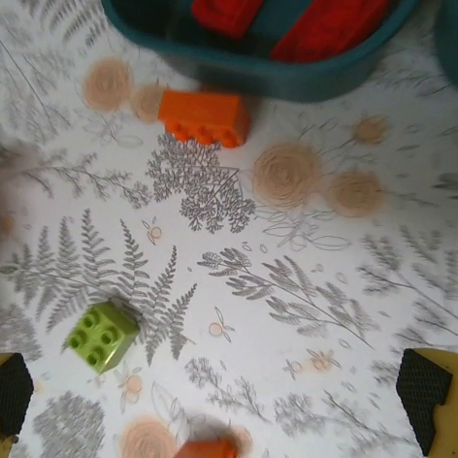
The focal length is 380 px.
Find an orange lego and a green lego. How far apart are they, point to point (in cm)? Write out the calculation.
Orange lego: at (209, 117), depth: about 21.5 cm
Green lego: at (105, 332), depth: about 23.1 cm
Difference across the image: about 14.1 cm
Depth difference = 23.1 - 21.5 = 1.6 cm
Straight-line distance = sqrt(difference across the image^2 + depth difference^2) = sqrt(14.1^2 + 1.6^2) = 14.2 cm
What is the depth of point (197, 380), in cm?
23.5
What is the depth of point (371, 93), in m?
0.221
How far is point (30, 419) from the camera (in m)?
0.266
